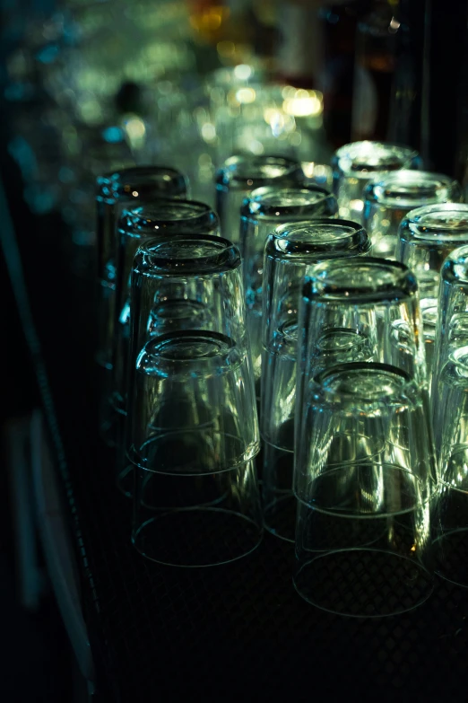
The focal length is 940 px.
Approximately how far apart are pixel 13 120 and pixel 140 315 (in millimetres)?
1845

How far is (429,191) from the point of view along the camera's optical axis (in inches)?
33.0

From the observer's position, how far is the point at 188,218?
0.85 m

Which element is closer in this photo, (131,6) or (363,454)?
(363,454)

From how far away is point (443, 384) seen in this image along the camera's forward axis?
26.5 inches

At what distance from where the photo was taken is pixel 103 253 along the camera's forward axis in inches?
40.1

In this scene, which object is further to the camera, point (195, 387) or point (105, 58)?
point (105, 58)

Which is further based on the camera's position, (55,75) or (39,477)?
(55,75)

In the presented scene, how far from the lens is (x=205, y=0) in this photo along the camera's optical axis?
225cm

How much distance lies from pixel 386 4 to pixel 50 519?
2.49 ft

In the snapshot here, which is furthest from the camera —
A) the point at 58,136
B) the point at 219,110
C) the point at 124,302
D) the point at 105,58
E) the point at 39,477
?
the point at 105,58

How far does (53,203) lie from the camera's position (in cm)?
184

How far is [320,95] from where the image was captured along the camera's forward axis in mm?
1610

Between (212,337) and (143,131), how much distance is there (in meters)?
0.93

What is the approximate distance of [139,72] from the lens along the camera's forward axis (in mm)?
2207

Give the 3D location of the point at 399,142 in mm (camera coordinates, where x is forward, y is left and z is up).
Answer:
(1161, -203, 257)

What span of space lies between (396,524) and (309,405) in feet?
0.52

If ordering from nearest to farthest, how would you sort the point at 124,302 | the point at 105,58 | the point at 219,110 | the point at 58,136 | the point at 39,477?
the point at 124,302, the point at 39,477, the point at 219,110, the point at 58,136, the point at 105,58

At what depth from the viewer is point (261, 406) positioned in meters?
0.79

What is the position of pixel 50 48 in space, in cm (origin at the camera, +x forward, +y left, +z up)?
(233, 45, 75)

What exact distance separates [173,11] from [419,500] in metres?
1.95

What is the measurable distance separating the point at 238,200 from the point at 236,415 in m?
0.32

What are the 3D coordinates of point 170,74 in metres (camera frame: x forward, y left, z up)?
(1.98, 0.13, 0.58)
